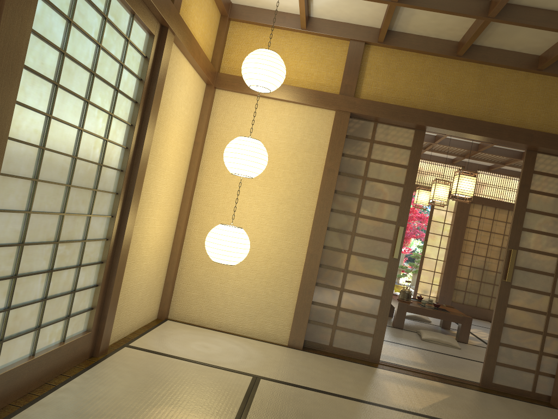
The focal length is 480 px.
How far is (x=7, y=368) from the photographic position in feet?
7.46

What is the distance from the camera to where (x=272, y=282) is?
4514 mm

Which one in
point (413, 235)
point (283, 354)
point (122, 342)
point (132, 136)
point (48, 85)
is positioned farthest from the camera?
point (413, 235)

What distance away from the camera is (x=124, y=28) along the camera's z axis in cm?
276

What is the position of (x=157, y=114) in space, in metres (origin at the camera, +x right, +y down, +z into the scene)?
(-0.84, -0.65, 3.33)

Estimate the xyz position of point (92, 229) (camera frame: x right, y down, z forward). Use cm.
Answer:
(-111, 12, 288)

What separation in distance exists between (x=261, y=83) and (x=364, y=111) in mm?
1122

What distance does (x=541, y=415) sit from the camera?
12.8ft

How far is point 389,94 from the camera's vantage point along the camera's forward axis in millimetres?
4491

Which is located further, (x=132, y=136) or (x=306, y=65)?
(x=306, y=65)

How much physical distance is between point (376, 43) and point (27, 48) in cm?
330

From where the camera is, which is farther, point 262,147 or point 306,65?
point 306,65

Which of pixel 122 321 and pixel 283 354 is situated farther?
pixel 283 354

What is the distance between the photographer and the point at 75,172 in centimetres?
255

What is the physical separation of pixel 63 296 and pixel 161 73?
1564 millimetres

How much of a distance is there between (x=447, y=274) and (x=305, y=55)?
6419mm

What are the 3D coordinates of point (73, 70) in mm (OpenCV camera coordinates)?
(-994, -674, 2341)

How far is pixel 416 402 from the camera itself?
3.58 meters

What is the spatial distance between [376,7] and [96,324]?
3.30 metres

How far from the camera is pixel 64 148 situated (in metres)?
2.40

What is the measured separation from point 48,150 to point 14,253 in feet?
1.63

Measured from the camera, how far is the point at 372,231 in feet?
15.1

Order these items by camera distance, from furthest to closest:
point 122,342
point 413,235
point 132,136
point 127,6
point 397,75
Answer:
point 413,235, point 397,75, point 122,342, point 132,136, point 127,6
